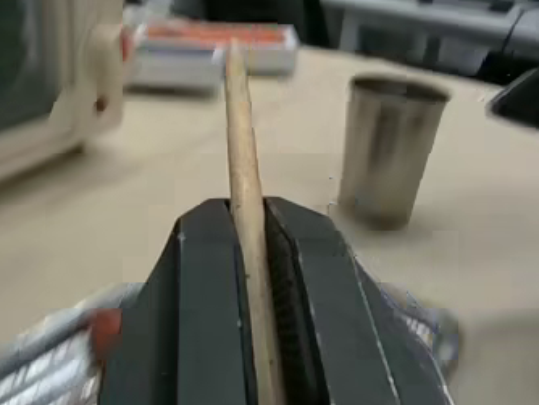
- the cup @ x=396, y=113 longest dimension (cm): 9.6
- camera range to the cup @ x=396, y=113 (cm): 37.7
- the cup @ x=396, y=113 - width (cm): 5.1
